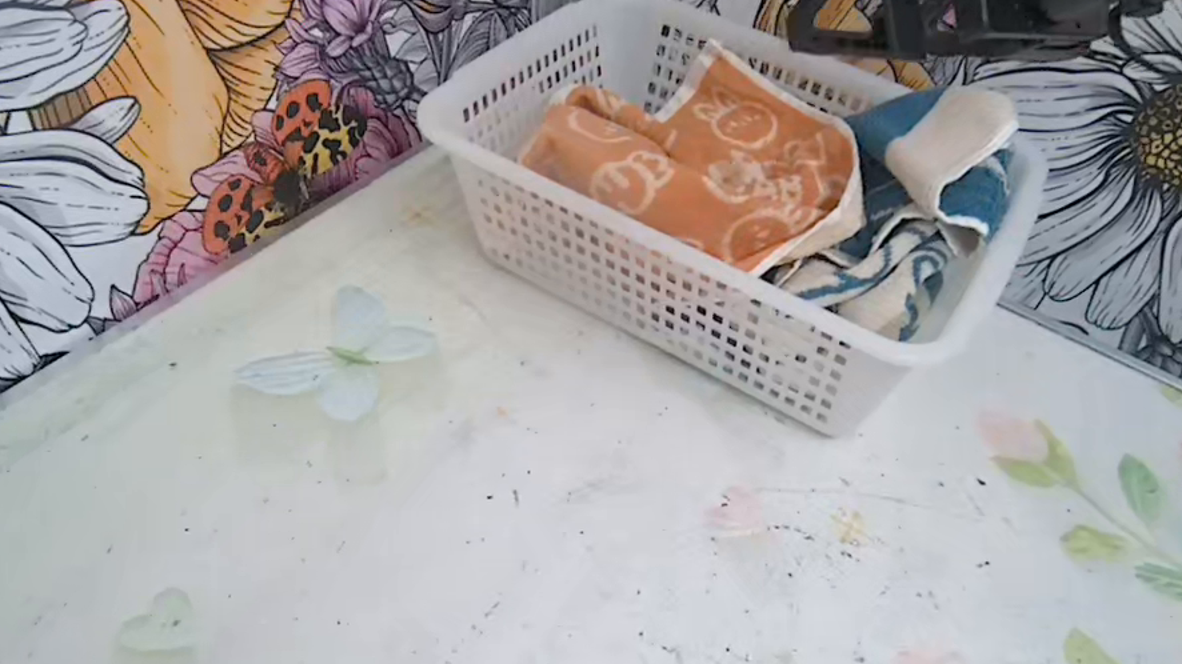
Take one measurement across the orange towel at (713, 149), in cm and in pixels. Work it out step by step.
Actual size ≈ 21.3 cm
Edge pixels: (581, 87), (859, 219)
Size in the image = sqrt((859 - 581)^2 + (219 - 87)^2) = 308 px
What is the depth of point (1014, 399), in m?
0.60
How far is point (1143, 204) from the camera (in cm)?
64.8
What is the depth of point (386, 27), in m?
0.66
